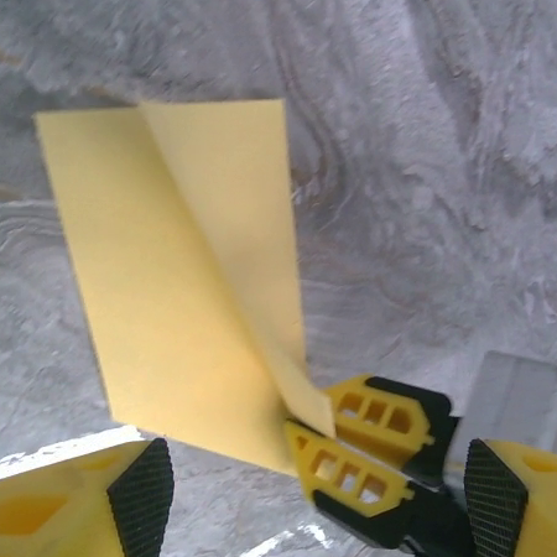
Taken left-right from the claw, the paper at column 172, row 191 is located 5.1 cm to the left.
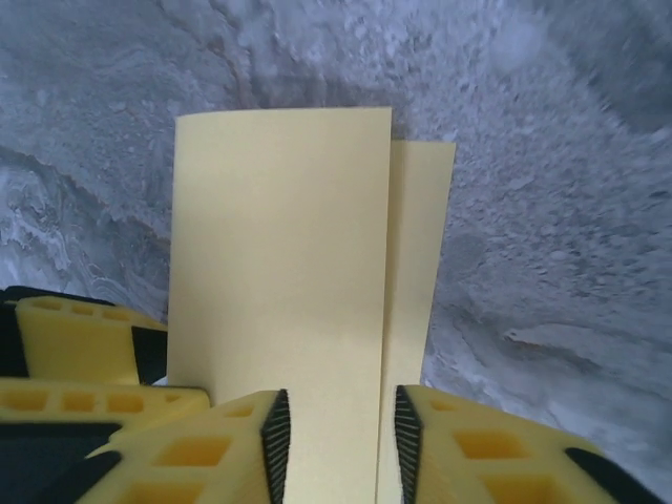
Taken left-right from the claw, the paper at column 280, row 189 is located 1.9 cm to the left.
